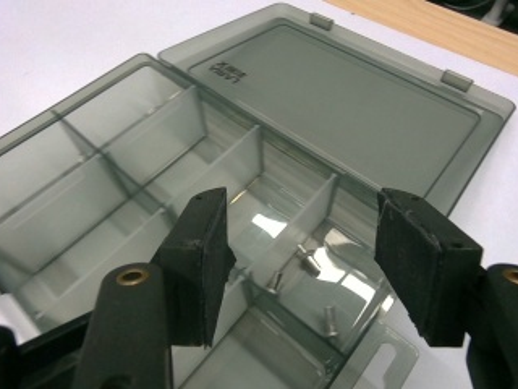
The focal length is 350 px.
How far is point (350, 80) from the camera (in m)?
0.257
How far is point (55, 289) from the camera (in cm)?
17.8
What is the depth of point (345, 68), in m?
0.263
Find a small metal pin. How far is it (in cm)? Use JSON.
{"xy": [329, 312], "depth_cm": 17.0}
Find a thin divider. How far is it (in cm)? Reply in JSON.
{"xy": [313, 214], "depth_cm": 17.2}
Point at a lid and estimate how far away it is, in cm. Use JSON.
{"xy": [368, 106], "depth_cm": 24.3}
